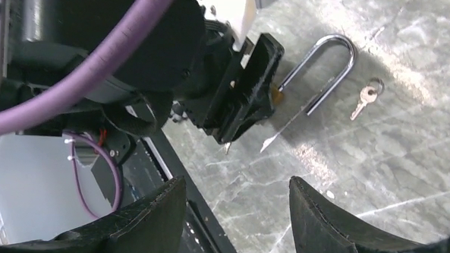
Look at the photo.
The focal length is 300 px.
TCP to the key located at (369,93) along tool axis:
5.2 in.
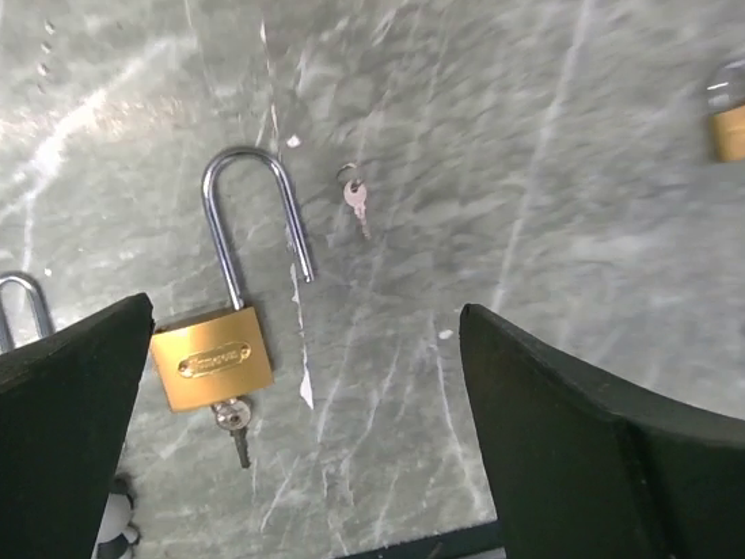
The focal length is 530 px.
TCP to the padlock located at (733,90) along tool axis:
8.0 in.
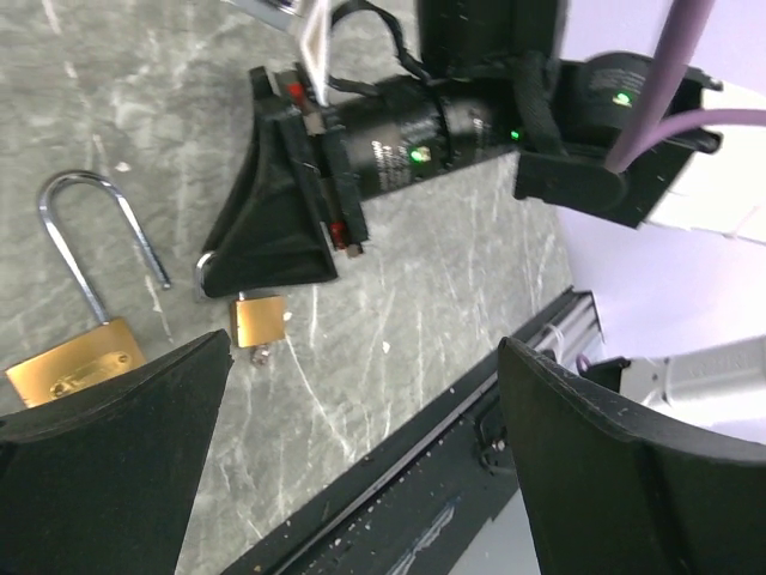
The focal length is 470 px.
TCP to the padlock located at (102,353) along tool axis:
1.8 in.
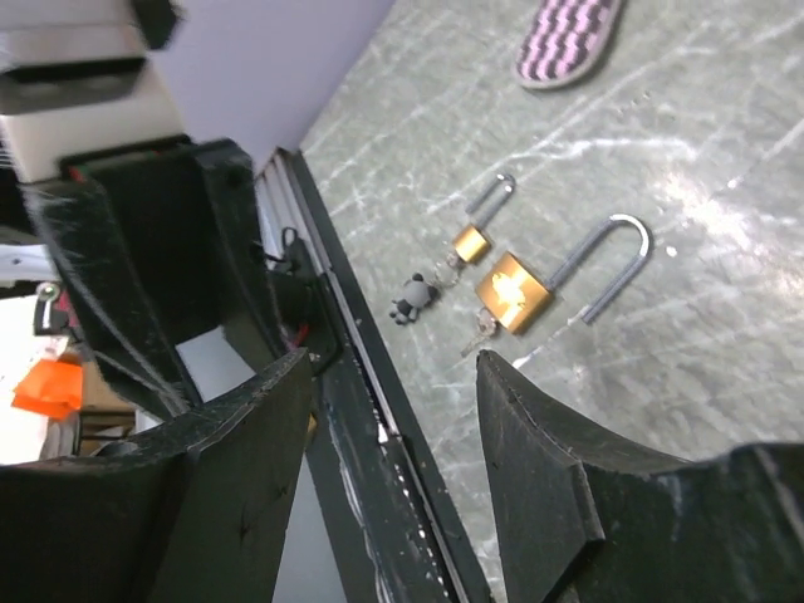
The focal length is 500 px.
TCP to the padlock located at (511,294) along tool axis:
7.0 in.
